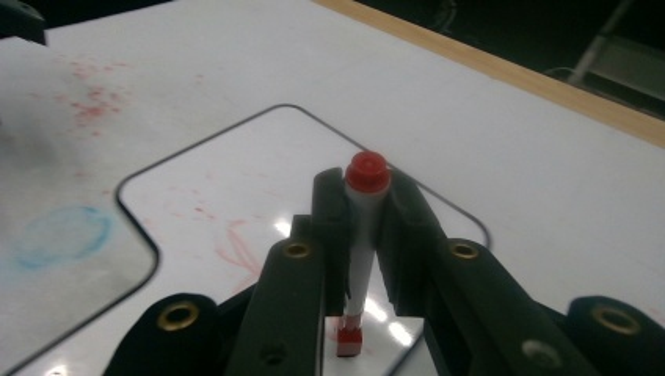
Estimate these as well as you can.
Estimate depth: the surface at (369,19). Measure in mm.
495 millimetres
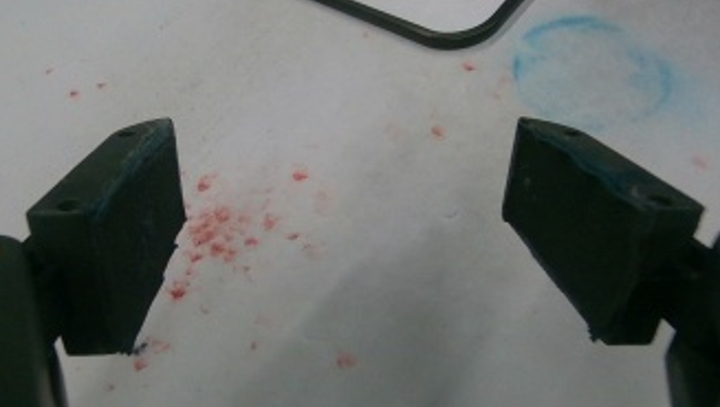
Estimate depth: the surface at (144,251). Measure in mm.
87 millimetres
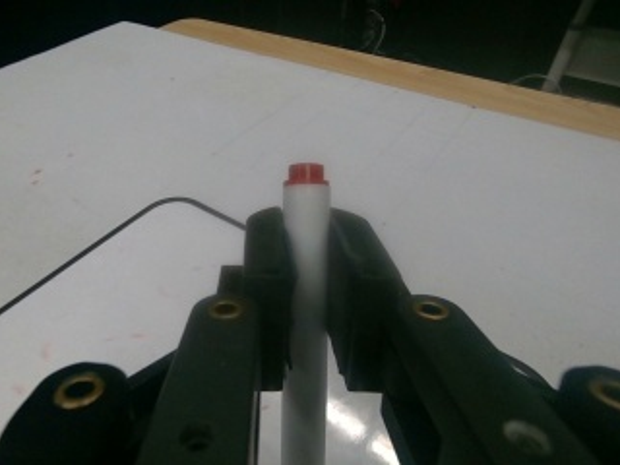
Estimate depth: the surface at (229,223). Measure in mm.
219 millimetres
